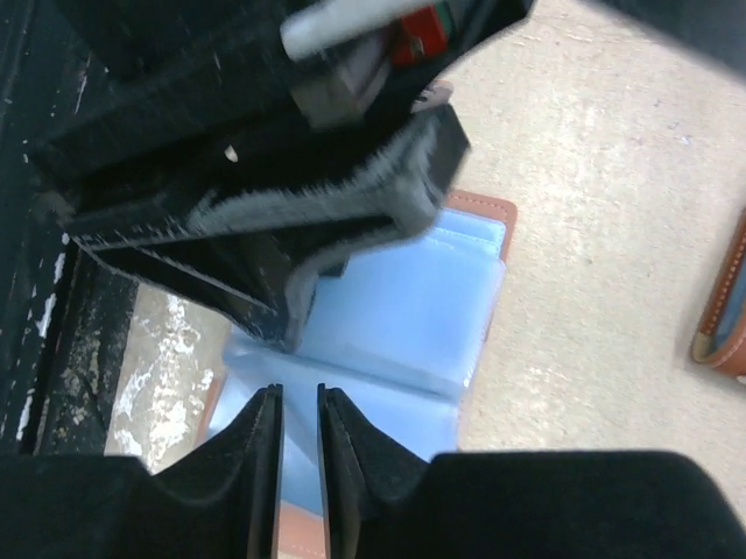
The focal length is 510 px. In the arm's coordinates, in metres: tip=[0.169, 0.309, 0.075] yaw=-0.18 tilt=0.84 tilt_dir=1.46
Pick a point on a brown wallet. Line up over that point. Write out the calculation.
Brown wallet: at (743, 344)
Going straight down, the gripper lands at: (310, 388)
Gap right in the picture ≈ 0.159 m
Gap up in the picture ≈ 0.018 m
Picture right, in the arm's axes = (cos(yaw), sin(yaw)) = (cos(-0.18), sin(-0.18)) = (0.984, -0.179)
Picture up, in the arm's axes = (-sin(yaw), cos(yaw)) = (0.179, 0.984)
Move = gap right × picture right + gap up × picture up = 0.159 × (0.984, -0.179) + 0.018 × (0.179, 0.984) = (0.160, -0.011) m
New position = tip + move = (0.169, 0.309) + (0.160, -0.011) = (0.329, 0.298) m
Length of the move = √(0.160² + (-0.011)²) = 0.160 m
Lined up already (within 0.02 m)? 0.160 ≥ 0.02, so no
